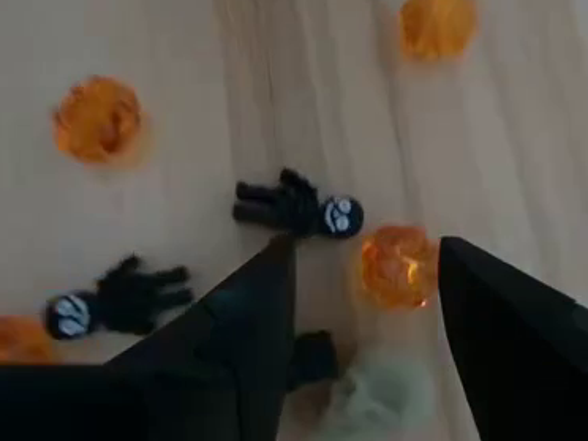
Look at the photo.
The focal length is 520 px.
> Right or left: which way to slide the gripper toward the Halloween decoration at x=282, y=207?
Left, judging by the image.
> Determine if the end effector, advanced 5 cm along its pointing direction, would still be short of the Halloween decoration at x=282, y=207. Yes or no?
no
